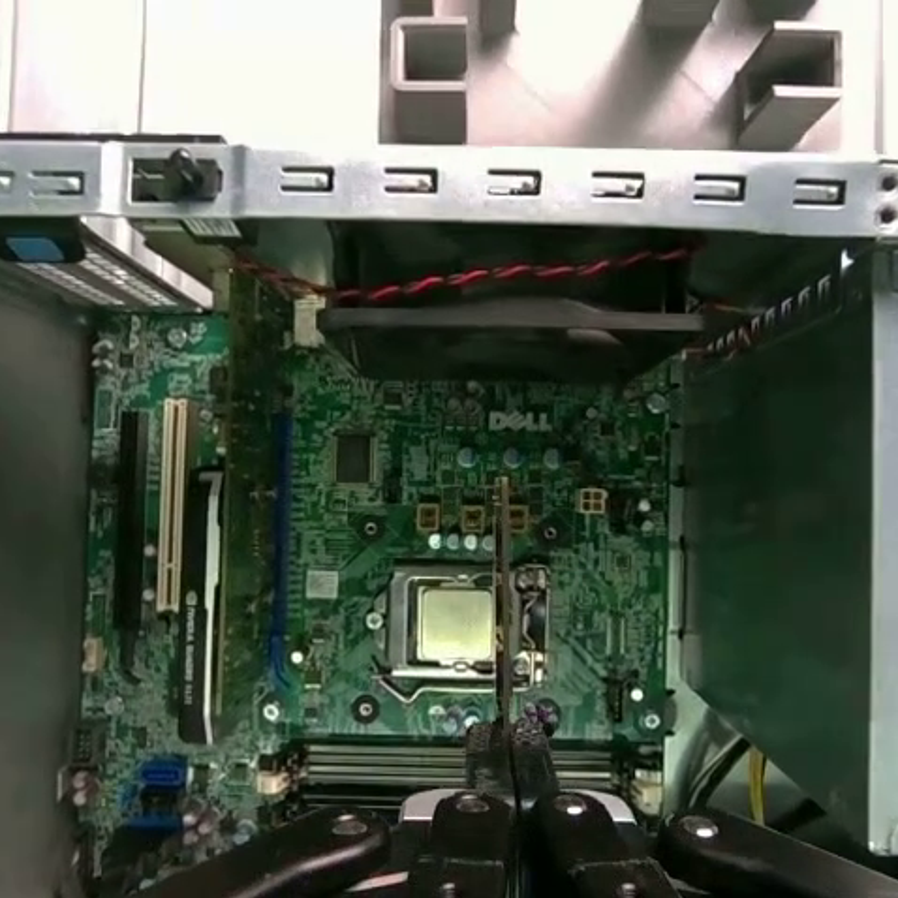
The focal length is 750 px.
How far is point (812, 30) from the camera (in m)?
0.292
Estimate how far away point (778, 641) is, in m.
0.221
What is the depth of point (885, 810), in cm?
16.9
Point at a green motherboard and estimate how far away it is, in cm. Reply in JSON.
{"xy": [352, 630], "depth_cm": 31.2}
